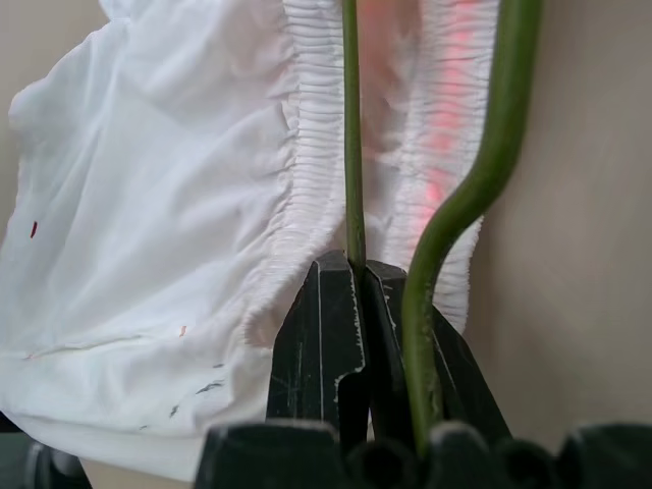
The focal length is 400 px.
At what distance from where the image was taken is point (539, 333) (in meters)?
0.118

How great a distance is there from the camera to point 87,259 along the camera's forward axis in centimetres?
25.1

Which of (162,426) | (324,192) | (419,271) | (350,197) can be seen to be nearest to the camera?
(419,271)

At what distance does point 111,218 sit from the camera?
0.784 ft

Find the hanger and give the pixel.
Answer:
(351, 122)

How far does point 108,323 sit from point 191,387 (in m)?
0.080

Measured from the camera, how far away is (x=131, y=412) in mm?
186

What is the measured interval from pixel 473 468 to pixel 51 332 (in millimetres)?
265

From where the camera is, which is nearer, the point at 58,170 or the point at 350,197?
the point at 350,197

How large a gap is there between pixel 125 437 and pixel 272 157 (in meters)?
0.153

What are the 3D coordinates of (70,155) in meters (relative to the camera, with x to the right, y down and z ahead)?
(-0.172, -0.061, 0.273)

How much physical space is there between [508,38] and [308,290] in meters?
0.052

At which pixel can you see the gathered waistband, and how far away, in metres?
[307, 153], 0.134 metres

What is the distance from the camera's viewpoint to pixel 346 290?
0.070 meters

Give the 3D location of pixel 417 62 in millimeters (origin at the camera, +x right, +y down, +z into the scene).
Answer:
(28, -54, 119)

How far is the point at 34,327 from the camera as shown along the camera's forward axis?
0.260 metres

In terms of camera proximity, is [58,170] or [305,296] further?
[58,170]

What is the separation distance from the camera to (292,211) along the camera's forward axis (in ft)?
0.424

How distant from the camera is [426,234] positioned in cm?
6.3
